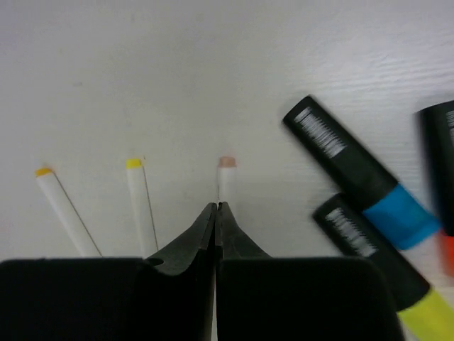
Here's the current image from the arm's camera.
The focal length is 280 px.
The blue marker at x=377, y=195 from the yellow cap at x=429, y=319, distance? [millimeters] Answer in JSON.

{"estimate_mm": 75}

